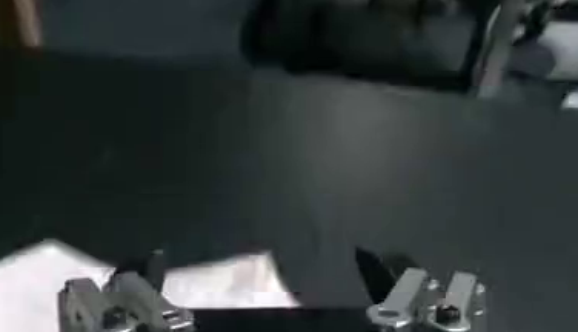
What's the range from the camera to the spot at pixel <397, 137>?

about 19.5 in

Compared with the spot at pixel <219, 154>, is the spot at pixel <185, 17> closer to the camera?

no

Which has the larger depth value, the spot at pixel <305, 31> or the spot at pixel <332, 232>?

the spot at pixel <305, 31>

